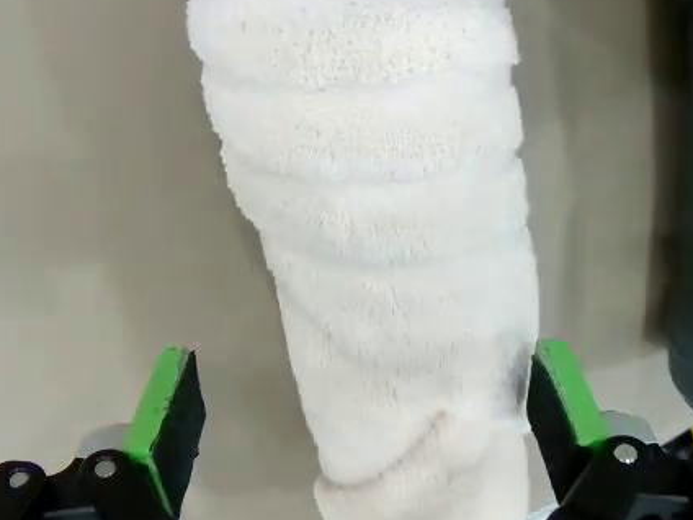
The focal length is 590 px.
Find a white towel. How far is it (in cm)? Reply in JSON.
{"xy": [348, 25], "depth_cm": 10.5}
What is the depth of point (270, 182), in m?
0.12
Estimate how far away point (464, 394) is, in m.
0.14
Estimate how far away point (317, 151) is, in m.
0.11
